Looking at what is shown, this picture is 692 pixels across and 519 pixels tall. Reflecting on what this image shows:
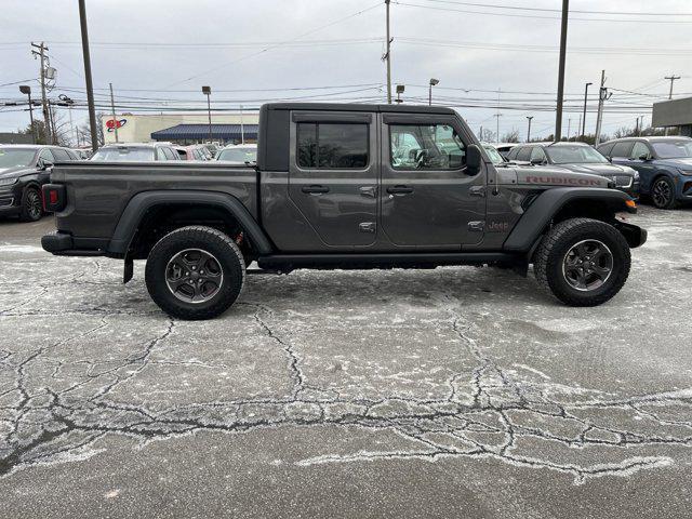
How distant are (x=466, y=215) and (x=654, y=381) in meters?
2.10

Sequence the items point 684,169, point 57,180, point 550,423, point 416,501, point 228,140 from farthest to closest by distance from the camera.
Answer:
point 228,140, point 684,169, point 57,180, point 550,423, point 416,501

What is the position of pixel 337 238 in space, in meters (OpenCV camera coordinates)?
(-0.08, -0.20, 4.88)

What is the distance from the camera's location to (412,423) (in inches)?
117

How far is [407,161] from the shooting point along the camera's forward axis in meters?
4.89

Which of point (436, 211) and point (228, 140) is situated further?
point (228, 140)

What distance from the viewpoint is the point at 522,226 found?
16.5 feet

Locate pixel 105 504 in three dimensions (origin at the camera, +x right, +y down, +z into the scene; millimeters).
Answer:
(-1051, 1070, 2287)

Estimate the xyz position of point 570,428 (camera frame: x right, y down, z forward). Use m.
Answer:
(1.25, 0.94, 2.92)

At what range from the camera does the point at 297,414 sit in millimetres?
3068

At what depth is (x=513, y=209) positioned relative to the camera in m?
5.03

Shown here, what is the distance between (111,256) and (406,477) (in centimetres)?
345

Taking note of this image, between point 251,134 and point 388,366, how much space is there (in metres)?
79.2

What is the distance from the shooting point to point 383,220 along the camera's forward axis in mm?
4863

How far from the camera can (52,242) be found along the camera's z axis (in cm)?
464

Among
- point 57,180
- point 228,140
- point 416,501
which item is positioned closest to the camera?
point 416,501

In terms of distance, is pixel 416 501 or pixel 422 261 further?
pixel 422 261

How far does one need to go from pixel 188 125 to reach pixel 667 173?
76501 millimetres

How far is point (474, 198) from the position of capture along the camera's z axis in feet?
16.2

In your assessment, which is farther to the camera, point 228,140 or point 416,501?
point 228,140

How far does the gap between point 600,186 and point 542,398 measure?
283 centimetres

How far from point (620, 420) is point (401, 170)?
276 centimetres

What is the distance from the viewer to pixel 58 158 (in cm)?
1272
